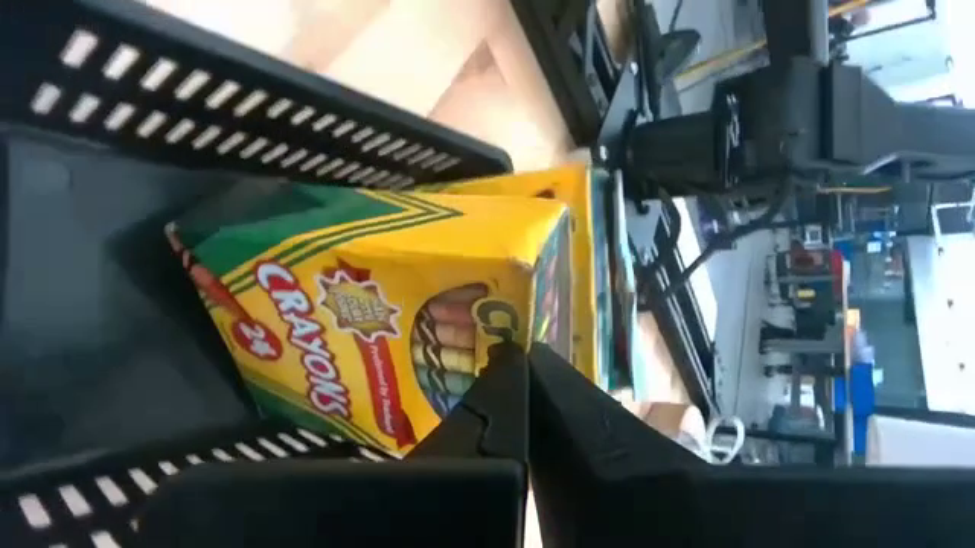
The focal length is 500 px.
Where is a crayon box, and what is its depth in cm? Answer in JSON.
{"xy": [363, 286], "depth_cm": 11.3}
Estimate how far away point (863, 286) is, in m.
3.95
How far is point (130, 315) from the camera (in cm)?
13.6
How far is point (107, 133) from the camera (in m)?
0.13
